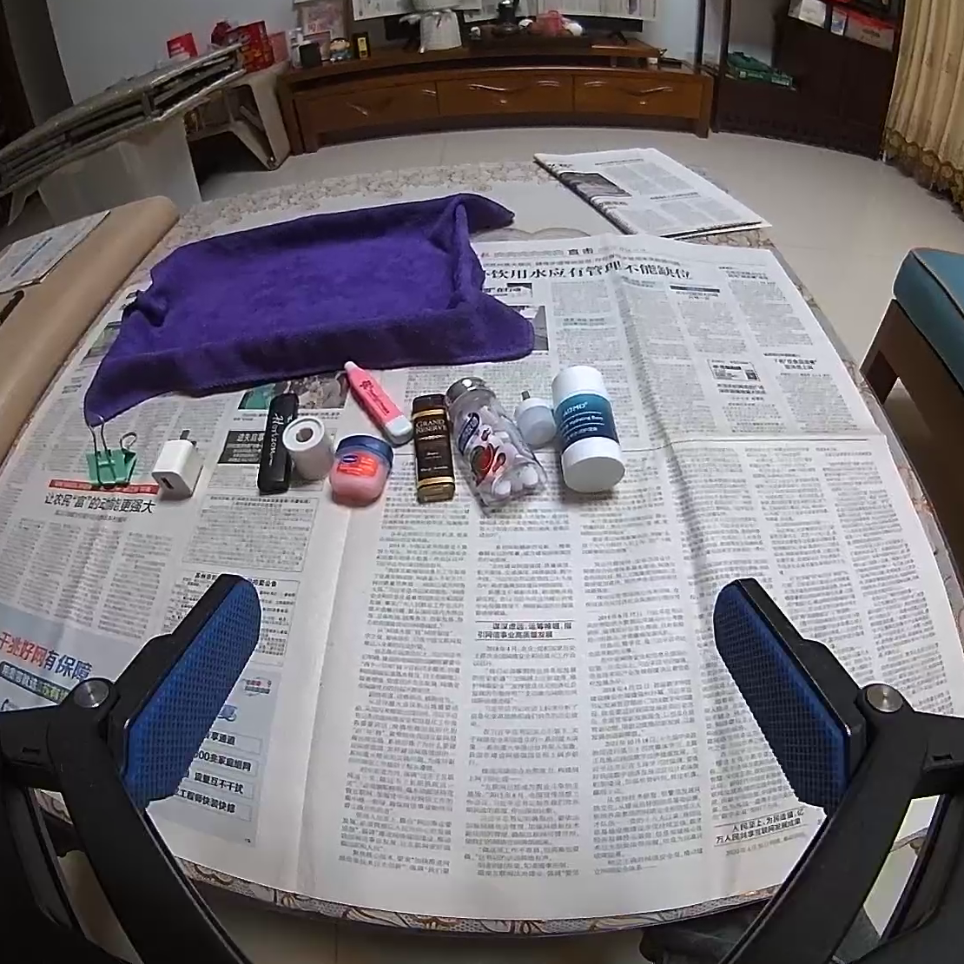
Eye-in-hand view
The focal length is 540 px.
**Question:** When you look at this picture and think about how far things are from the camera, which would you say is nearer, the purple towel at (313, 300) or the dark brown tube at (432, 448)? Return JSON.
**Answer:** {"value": "dark brown tube"}

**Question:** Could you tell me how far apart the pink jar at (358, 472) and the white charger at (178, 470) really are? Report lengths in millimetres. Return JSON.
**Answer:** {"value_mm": 129}

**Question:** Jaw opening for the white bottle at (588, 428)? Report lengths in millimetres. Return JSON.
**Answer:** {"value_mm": 35}

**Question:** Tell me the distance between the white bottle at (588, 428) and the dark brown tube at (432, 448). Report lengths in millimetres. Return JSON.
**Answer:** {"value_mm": 97}

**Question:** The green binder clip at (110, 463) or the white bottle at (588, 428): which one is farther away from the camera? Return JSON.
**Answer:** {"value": "green binder clip"}

